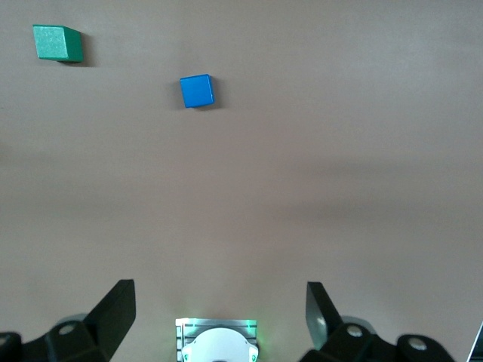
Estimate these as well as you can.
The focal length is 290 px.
The 3D distance between the solid blue cube seen at [197, 88] and the block seen at [57, 41] comes to 22.9 cm.
The true width of the solid blue cube seen at [197, 88] is 5.0 cm.
The distance from the camera to the block seen at [57, 41] is 45.9 cm.
